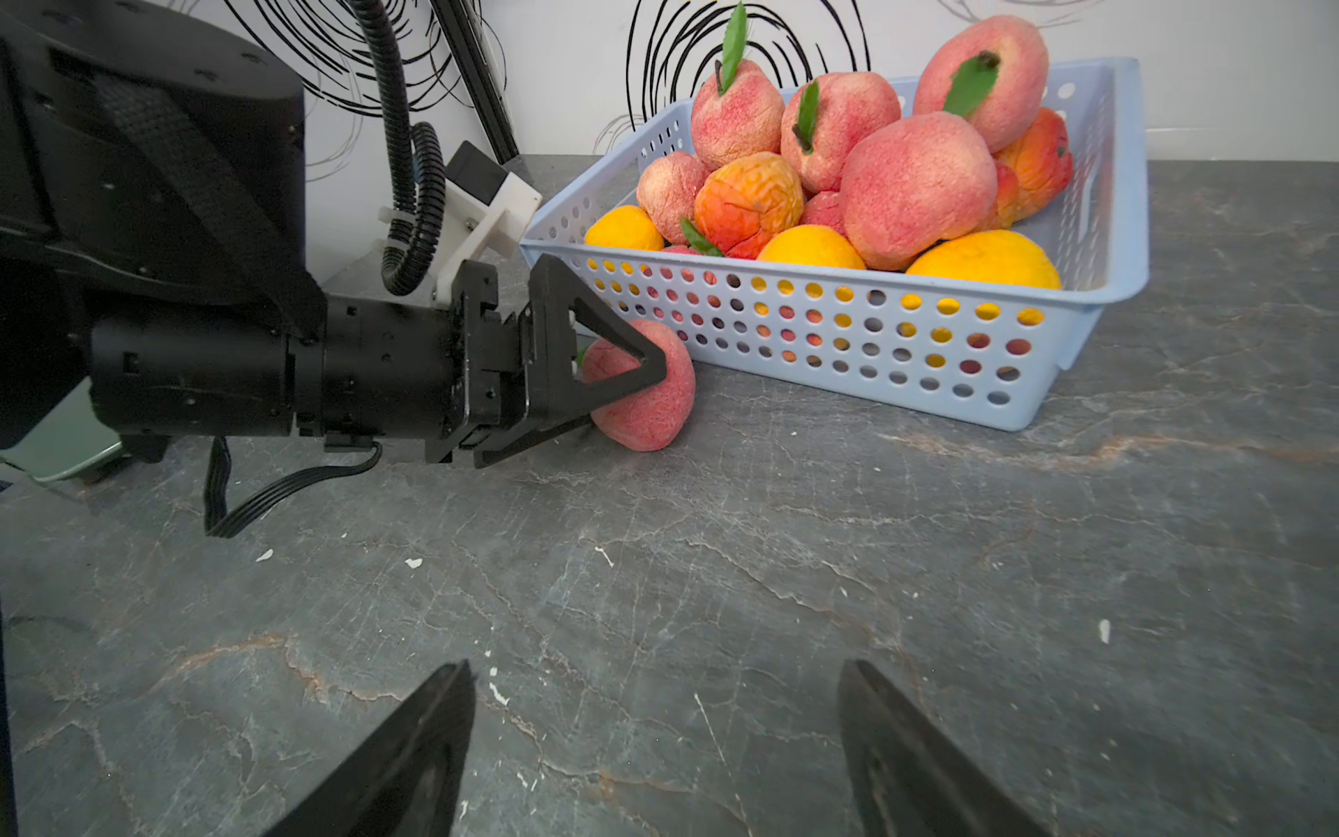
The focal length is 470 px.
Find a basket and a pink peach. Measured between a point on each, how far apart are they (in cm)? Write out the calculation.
Basket: pixel (959, 350), depth ≈ 21.6 cm
Pink peach: pixel (918, 178), depth ≈ 22.7 cm
Offset across the image ≈ 8.0 cm
Depth offset = 22.7 − 21.6 = 1.1 cm
Straight-line distance = √(offset across the image² + depth offset²) = √(8.0² + 1.1²) = 8.1 cm
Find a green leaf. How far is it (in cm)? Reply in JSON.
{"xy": [973, 79], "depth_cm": 25.6}
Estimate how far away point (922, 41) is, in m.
0.436
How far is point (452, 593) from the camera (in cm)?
25.1
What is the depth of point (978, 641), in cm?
18.2
